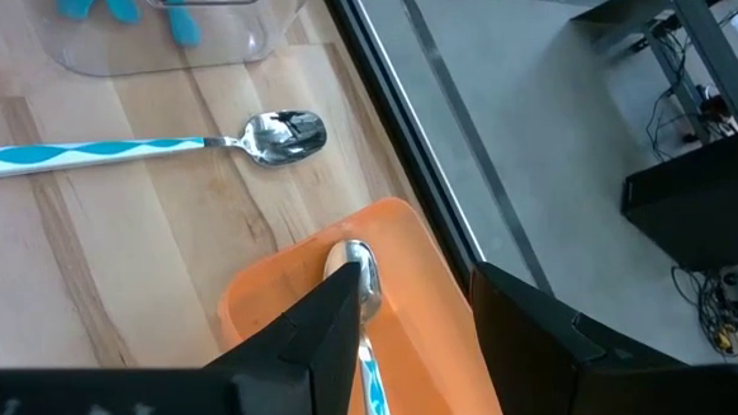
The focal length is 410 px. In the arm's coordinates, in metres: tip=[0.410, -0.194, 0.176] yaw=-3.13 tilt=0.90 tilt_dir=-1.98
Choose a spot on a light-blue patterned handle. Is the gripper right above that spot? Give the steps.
Light-blue patterned handle: at (374, 391)
Where the gripper would land: (271, 350)
Offset right in the picture ~ 0.053 m
Offset up in the picture ~ -0.024 m
Picture right, in the arm's axes = (cos(yaw), sin(yaw)) = (cos(-3.13), sin(-3.13)) = (-1.000, -0.012)
Picture up, in the arm's axes = (-sin(yaw), cos(yaw)) = (0.012, -1.000)
Move = offset right * picture right + offset up * picture up = 0.053 * (-1.000, -0.012) + (-0.024) * (0.012, -1.000) = (-0.053, 0.023) m
Target = tip + move = (0.410, -0.194) + (-0.053, 0.023) = (0.357, -0.171) m
Distance to move = sqrt((-0.053)**2 + 0.023**2) = 0.058 m
Lined up (within 0.02 m)? 0.058 >= 0.02, so no
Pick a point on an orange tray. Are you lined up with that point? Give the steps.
Orange tray: at (420, 319)
Where the gripper would land: (271, 350)
Offset right in the picture ~ 0.096 m
Offset up in the picture ~ 0.024 m
Picture right, in the arm's axes = (cos(yaw), sin(yaw)) = (cos(-3.13), sin(-3.13)) = (-1.000, -0.012)
Picture up, in the arm's axes = (-sin(yaw), cos(yaw)) = (0.012, -1.000)
Move = offset right * picture right + offset up * picture up = 0.096 * (-1.000, -0.012) + 0.024 * (0.012, -1.000) = (-0.096, -0.025) m
Target = tip + move = (0.410, -0.194) + (-0.096, -0.025) = (0.314, -0.219) m
Distance to move = sqrt((-0.096)**2 + (-0.025)**2) = 0.099 m
Lined up (within 0.02 m)? 0.099 >= 0.02, so no
